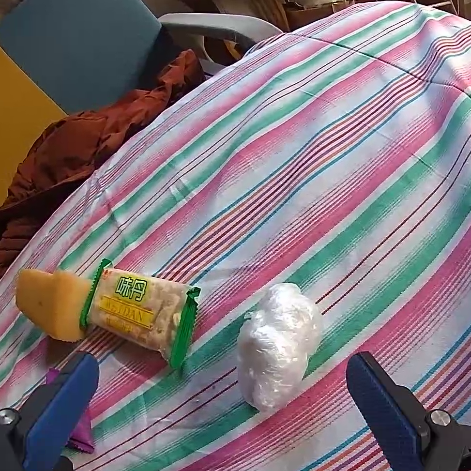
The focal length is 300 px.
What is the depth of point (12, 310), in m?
0.323
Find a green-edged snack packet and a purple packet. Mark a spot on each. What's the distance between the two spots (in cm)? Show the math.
Green-edged snack packet: at (146, 310), depth: about 20.3 cm
Purple packet: at (82, 441), depth: about 18.9 cm
Gap in the image plane: about 12.4 cm
Depth gap = 20.3 - 18.9 = 1.4 cm
Distance = sqrt(gap in the image plane^2 + depth gap^2) = sqrt(12.4^2 + 1.4^2) = 12.5 cm
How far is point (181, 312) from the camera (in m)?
0.193
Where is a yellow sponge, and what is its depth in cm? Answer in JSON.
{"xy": [52, 301], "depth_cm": 21.5}
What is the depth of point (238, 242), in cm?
21.4
